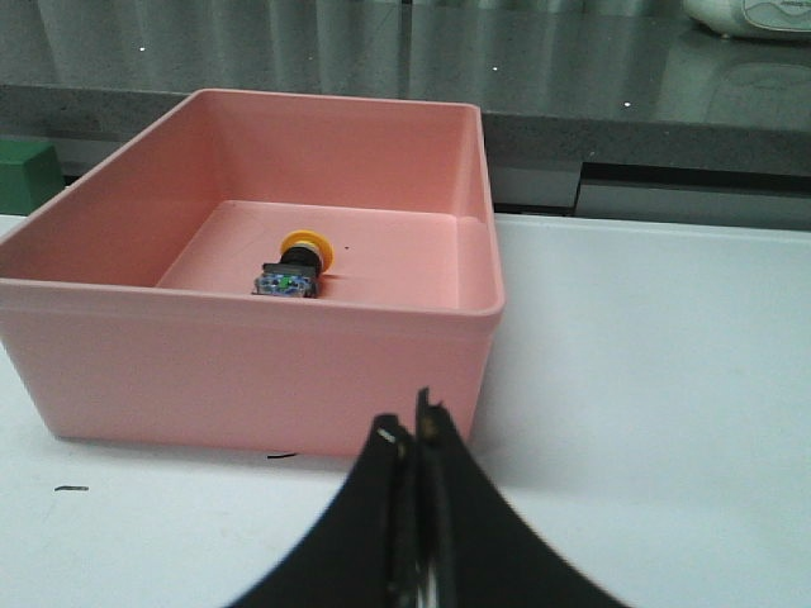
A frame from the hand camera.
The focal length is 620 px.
Prompt: Does aligning the hand with the big pink plastic bin located at (255,367) involve moving right? Reply YES or NO.
Response: NO

Prompt: What's the approach distance from the fingertips to the big pink plastic bin located at (255,367)? Answer in a sentence.
Response: Along the gripper's pointing direction, the big pink plastic bin located at (255,367) lies ahead of the fingertips by 0.156 m.

